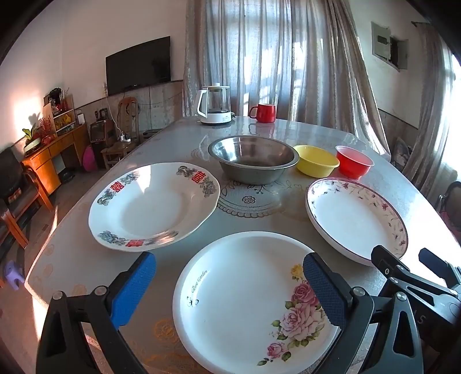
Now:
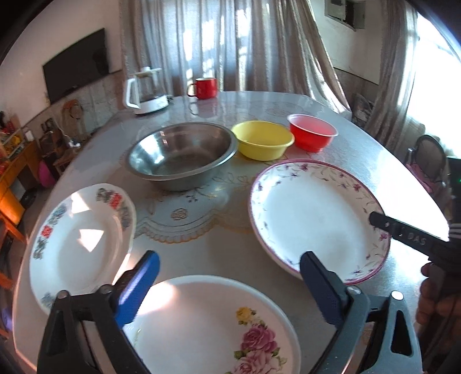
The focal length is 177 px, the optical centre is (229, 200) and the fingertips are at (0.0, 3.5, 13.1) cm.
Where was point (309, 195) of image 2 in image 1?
[347, 206]
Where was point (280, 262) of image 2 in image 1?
[331, 243]
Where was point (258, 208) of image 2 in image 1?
[311, 205]
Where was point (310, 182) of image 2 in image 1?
[348, 198]
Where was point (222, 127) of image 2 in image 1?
[286, 144]
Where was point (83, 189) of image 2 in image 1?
[162, 164]
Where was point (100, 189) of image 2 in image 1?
[182, 166]
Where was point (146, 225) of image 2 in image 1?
[220, 202]
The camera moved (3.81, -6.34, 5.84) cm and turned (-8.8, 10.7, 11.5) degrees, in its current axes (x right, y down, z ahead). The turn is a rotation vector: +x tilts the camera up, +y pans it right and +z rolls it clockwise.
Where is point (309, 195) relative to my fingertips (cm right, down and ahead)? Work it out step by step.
Same point in image 1: (347, 206)
Lens distortion: too large to triangulate
Estimated depth ≈ 23.7 cm
Right of the camera ≈ 11.6 cm
Down from the camera ≈ -0.8 cm
Offset = (right, down, depth) - fingertips = (11.6, -0.8, 23.7) - (0.0, 3.5, 13.1) = (11.6, -4.3, 10.6) cm
Would closing now pinch that exact spot? no
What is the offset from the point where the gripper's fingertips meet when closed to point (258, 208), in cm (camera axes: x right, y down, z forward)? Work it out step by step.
Same point in image 1: (311, 205)
Lens distortion: small
With the camera's turn undone = (311, 205) rotated by (8.8, -10.7, -11.5) degrees = (271, 166)
Shift in y = 166 - 208 = -42 px
Pixels from centre = 166 - 200 = -34 px
Depth = (focal length × move down - pixels from centre × move ahead) / shift = (177 × (-6.34) - (-34) × 5.84) / (-42) = (-1122.18 - (-198.56)) / (-42) = -923.62 / (-42) = 22.0 cm
Right of the camera = (x - centre x) × depth / focal length = (258 - 229) × 22.0 / 177 = 3.6 cm
Down from the camera = (y - centre y) × depth / focal length = (208 - 200) × 22.0 / 177 = 1.0 cm
Offset = (right, down, depth) - fingertips = (3.6, 1.0, 22.0) - (0.0, 3.5, 13.1) = (3.6, -2.5, 8.9) cm
Would closing now pinch that exact spot? no
